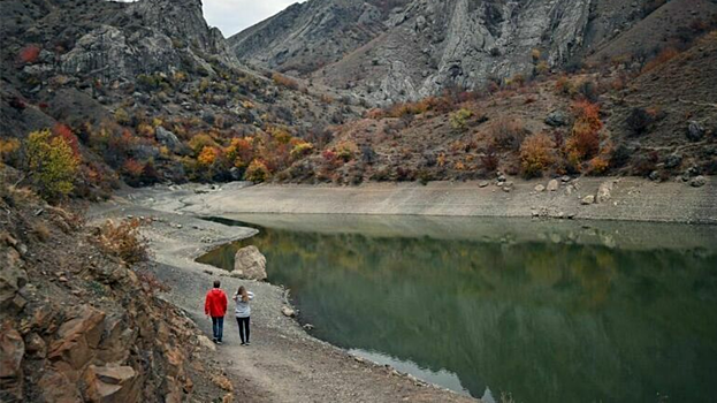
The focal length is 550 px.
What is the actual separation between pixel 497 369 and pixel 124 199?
56225 mm

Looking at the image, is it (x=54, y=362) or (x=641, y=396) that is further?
(x=641, y=396)

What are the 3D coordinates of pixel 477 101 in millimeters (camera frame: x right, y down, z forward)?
(15983, -13422, 73750)

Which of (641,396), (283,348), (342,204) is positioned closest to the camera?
(641,396)

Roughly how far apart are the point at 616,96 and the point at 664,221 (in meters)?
24.2

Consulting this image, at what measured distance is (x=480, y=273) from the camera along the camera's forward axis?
2808 cm

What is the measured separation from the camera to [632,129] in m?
51.7

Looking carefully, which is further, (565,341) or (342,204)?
(342,204)

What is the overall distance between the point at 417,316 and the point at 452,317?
1329 mm

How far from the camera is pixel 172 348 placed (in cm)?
922

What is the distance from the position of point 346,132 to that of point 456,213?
30.9 metres

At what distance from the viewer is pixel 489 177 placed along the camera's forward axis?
54.7 metres

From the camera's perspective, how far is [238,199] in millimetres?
65500

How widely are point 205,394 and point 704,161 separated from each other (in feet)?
146

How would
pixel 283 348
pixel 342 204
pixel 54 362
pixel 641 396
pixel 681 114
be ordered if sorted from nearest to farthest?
pixel 54 362 < pixel 641 396 < pixel 283 348 < pixel 681 114 < pixel 342 204

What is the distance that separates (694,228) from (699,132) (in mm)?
13253

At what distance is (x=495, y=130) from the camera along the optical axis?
6053 cm

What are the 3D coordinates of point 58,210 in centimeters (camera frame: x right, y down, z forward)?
(-515, 15, 938)

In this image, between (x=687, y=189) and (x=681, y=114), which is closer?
(x=687, y=189)

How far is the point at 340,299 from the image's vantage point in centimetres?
2342

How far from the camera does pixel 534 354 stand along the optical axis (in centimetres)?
1576

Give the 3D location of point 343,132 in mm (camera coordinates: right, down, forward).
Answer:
(-2169, -9929, 79312)

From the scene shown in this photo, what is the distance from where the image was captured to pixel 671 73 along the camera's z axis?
182 feet
